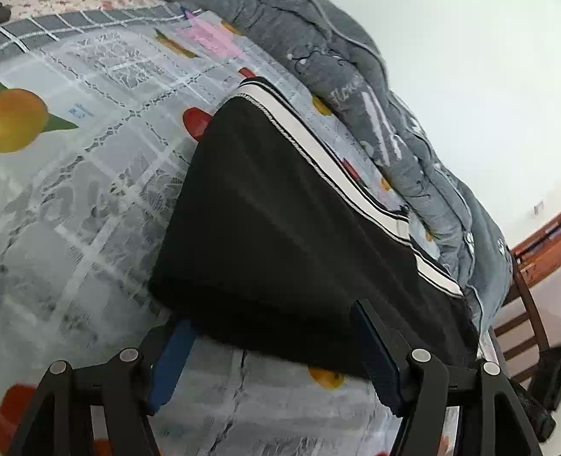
Query: Compute the depth of the bunched grey quilt at pixel (322,43) in camera coordinates.
Result: 18.3 inches
Query: depth from camera for the fruit-print bedsheet at pixel (64,202)
Result: 3.3 inches
Query: Would you say the surface at (354,102) sits under 47 inches away from the camera? Answer yes or no.
Result: yes
Query: Depth to the surface at (256,276), please.
Result: 4.6 inches
Query: camera to the surface at (428,78) distance pls
Result: 26.2 inches
Query: The surface at (497,166) vs the surface at (147,221): is the first one farther from the camera? Answer yes or no.
Result: yes
